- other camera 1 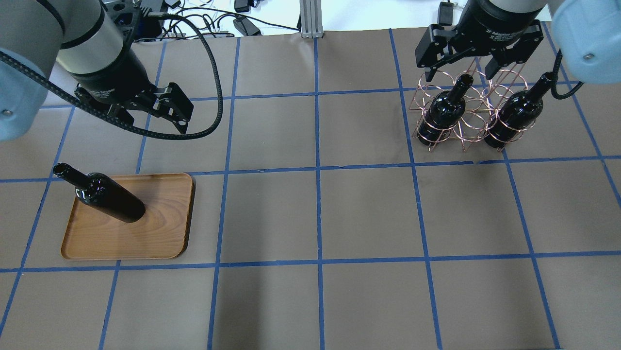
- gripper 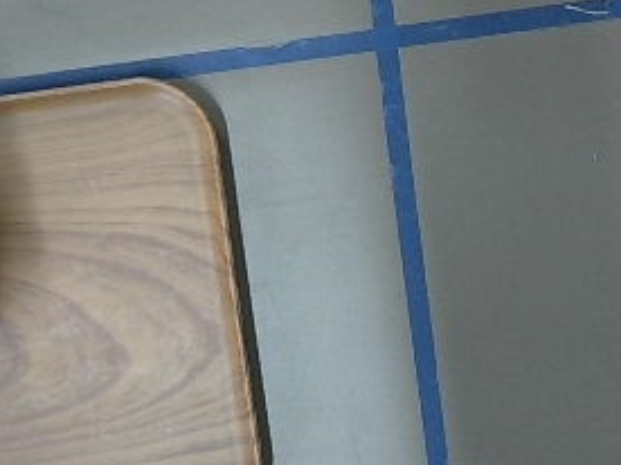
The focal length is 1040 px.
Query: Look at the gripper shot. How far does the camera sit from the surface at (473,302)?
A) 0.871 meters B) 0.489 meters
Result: B)
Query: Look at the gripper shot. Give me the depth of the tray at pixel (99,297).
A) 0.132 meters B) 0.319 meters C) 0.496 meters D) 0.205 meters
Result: C)
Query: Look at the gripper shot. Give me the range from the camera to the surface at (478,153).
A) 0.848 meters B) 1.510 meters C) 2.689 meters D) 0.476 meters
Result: D)
